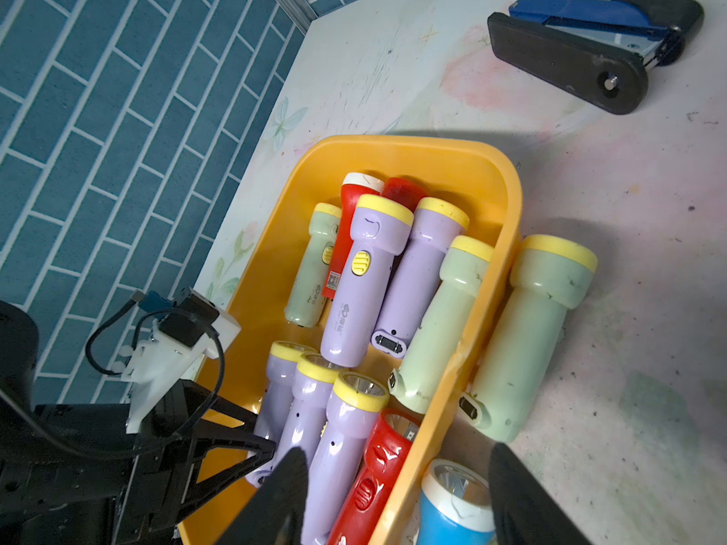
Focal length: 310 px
### Camera-wise, the pale green flashlight at pixel [530, 330] or the point at [112, 173], which is closer?
the pale green flashlight at pixel [530, 330]

### Measure how much further back the point at [104, 250] is relative to the point at [595, 512]. (in centimeters) A rough figure will do.
roughly 38 centimeters

### The point at [588, 388] — depth? (in centimeters) A rough figure will do.
roughly 18 centimeters

### I need to know: is the point at [254, 42] nearer the camera than the point at [119, 442] is?
no

### How much distance separates the camera from the point at [572, 438]? (in centimeters) A rough figure will do.
roughly 17 centimeters

### dist the point at [254, 42] to the pale green flashlight at pixel [530, 330]? (in centimeters) A rough figure will do.
roughly 69 centimeters

